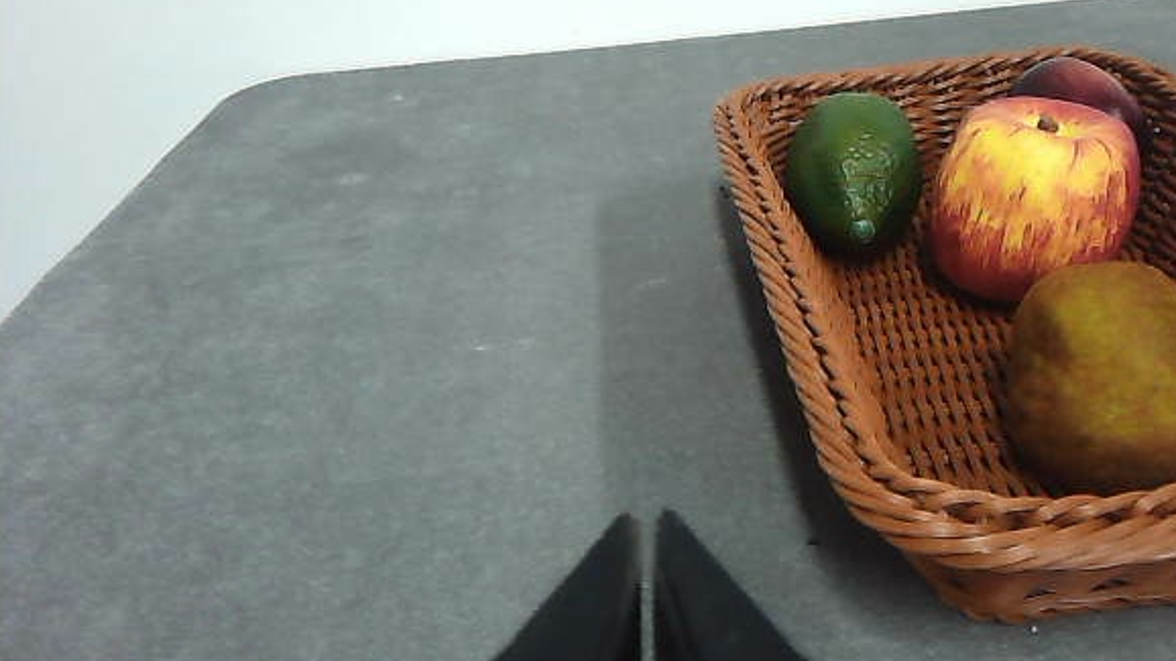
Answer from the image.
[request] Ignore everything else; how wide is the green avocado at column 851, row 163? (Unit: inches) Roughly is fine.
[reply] 2
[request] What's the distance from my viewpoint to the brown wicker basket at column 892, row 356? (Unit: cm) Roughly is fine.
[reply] 33
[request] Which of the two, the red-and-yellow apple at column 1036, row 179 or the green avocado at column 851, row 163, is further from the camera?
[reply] green avocado
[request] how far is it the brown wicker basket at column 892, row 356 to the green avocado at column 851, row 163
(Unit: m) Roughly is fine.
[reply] 0.08
